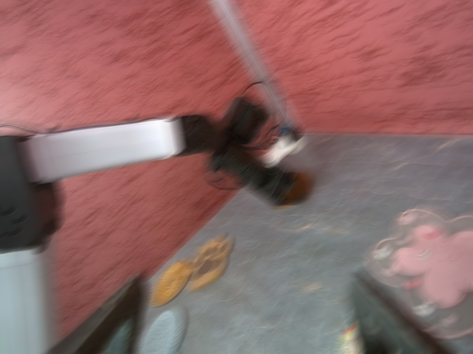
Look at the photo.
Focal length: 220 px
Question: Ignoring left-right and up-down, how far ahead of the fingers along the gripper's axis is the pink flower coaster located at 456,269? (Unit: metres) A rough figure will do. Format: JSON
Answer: {"answer_m": 0.11}

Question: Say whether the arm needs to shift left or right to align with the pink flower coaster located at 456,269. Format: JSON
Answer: {"answer": "right"}

